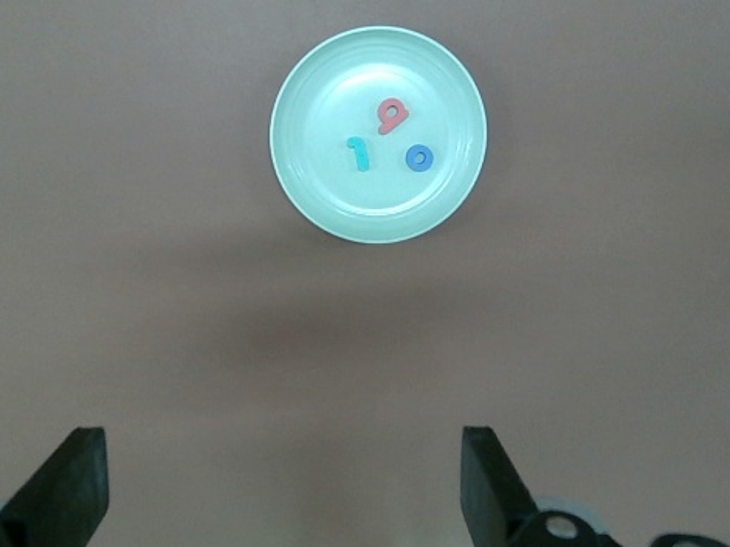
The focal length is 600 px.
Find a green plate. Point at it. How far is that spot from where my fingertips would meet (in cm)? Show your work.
Where the fingertips would meet: pixel (286, 439), depth ≈ 16.4 cm
Green plate: pixel (378, 124), depth ≈ 56.4 cm
Forward = object depth - fingertip depth = 56.4 - 16.4 = 40.0 cm
Right of the fingertips ≈ 6.2 cm
Down from the fingertips ≈ -14.5 cm
Total distance = √(forward² + right² + down²) = √(40.0² + 6.2² + (-14.5)²) = 43.0 cm
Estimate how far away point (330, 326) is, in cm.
60.8
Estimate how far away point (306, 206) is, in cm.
56.4
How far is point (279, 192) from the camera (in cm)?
58.2
